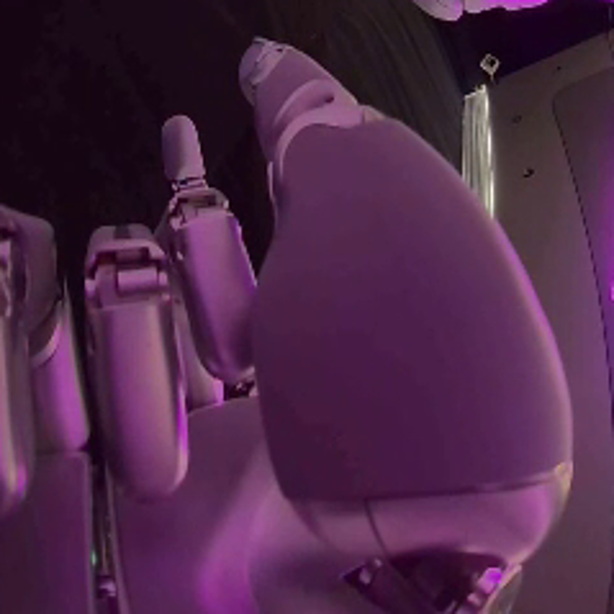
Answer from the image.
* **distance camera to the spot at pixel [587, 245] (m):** 1.48
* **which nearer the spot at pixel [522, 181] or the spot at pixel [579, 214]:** spot at pixel [579, 214]
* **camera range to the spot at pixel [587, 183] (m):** 1.58
